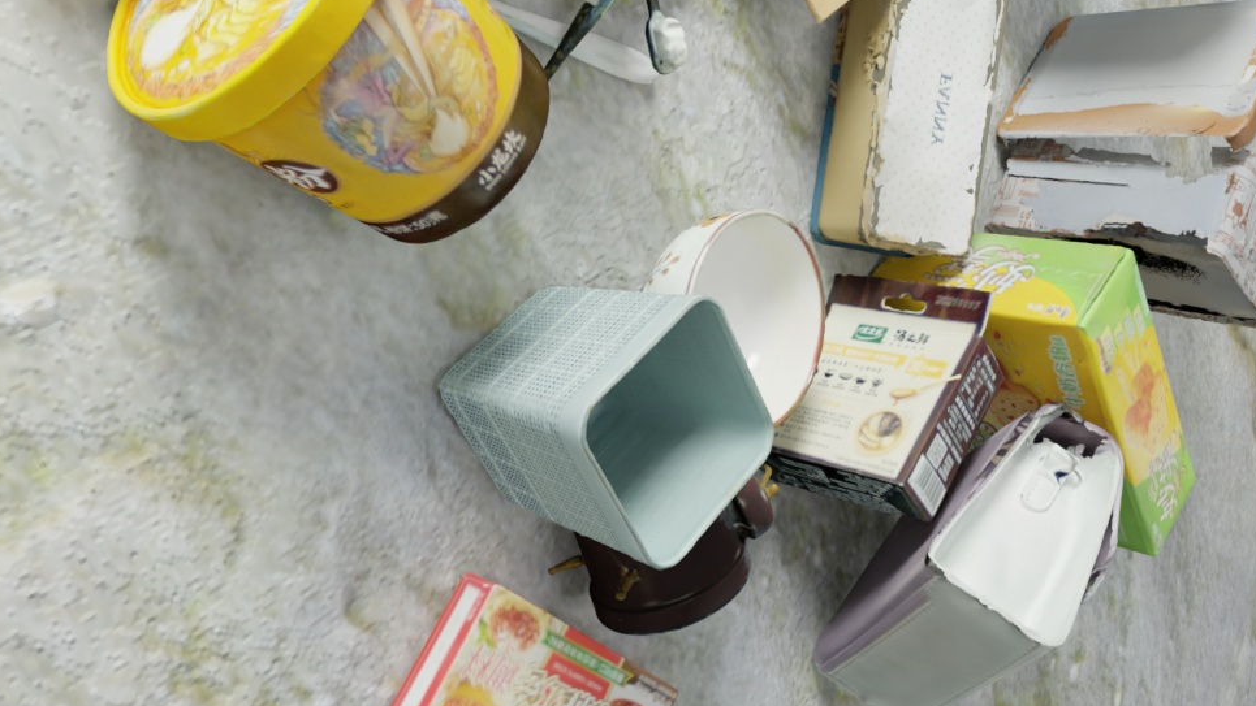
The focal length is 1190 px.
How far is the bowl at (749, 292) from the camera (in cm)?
61.2
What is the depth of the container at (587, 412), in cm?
53.0
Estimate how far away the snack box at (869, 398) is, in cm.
68.2
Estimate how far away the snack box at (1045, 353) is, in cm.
76.8
